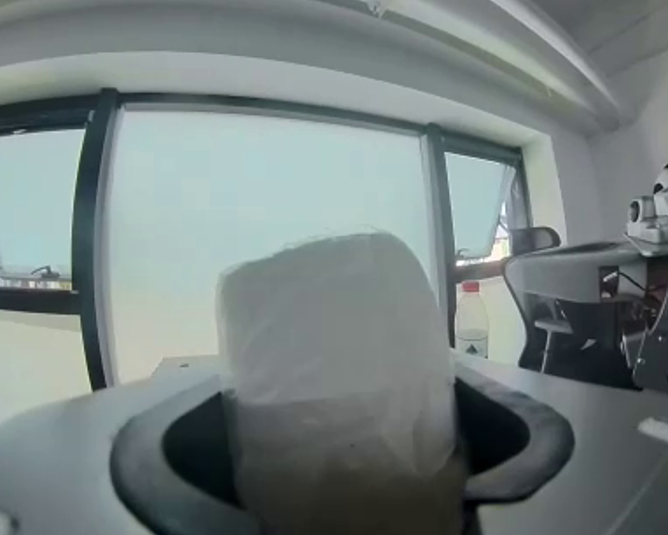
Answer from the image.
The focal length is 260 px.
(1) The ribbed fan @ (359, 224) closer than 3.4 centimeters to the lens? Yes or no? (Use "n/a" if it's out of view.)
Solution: n/a
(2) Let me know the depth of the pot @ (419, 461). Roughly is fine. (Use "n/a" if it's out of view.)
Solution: n/a
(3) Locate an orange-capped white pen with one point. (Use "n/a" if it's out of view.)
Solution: n/a
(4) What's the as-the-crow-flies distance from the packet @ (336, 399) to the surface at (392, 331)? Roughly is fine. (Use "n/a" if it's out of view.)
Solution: From the packet @ (336, 399) to the surface at (392, 331) it is 3 centimeters.
